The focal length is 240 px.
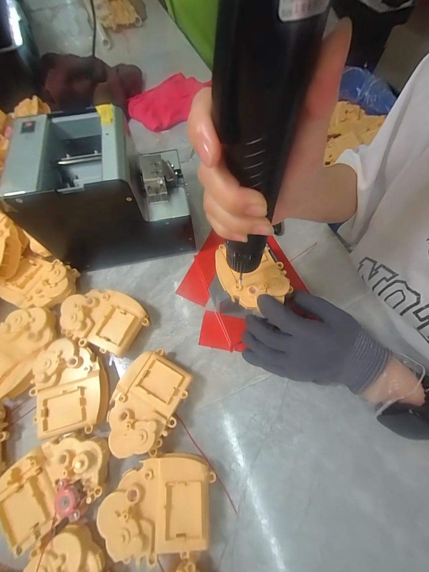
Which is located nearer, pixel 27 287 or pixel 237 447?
pixel 237 447

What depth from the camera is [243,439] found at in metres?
0.26

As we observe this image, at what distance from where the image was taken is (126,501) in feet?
0.71

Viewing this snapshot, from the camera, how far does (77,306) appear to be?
0.958 feet

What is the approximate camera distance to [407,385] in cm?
23.0

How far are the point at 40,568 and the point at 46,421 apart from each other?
0.11 metres

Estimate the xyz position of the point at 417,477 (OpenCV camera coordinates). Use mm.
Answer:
(206, 194, 242)

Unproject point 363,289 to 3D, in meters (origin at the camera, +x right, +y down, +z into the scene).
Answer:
(0.205, 0.005, 0.329)

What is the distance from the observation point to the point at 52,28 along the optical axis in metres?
0.66

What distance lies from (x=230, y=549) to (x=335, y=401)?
0.578 feet

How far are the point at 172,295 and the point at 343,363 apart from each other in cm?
22.1

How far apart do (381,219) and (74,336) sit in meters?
0.38

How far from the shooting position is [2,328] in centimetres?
28.4

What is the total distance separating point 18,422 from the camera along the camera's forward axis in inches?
10.83

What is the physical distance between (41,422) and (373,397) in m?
0.34

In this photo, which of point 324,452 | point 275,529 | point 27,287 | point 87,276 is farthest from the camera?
point 87,276

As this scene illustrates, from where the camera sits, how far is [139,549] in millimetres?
199

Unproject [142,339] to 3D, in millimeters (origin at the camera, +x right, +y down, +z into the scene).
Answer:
(-95, 70, 311)

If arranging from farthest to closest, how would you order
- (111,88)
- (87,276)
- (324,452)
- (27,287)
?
(111,88) → (87,276) → (27,287) → (324,452)

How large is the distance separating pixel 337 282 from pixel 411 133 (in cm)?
17.8

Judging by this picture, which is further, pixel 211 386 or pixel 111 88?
pixel 111 88

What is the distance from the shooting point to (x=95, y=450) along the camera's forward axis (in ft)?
0.80

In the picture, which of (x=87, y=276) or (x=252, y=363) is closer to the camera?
(x=252, y=363)
